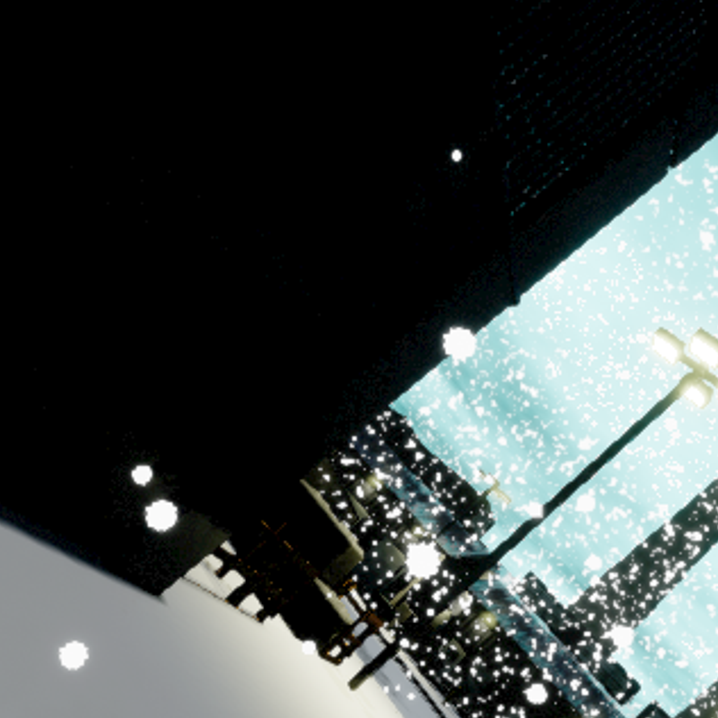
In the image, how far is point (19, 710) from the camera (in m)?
3.74

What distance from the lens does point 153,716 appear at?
16.8 feet

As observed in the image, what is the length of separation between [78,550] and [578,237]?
597 cm

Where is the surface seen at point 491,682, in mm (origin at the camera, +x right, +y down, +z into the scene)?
(9323, 22465, 49267)

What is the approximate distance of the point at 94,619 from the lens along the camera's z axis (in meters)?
5.46

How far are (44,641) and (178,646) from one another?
240cm

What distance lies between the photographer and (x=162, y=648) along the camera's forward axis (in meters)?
6.31

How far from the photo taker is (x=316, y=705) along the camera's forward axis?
33.0ft

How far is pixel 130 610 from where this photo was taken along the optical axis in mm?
6329

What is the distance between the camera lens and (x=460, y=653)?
167ft

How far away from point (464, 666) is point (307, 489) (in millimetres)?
40941

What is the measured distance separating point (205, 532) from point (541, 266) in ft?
14.8

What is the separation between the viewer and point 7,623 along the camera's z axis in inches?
170

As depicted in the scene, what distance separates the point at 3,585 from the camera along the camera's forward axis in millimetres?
4604

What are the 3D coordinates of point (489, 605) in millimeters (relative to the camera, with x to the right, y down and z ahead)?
(8395, 15676, 45271)

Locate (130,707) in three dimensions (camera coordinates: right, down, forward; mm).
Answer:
(-1526, 2359, 4893)
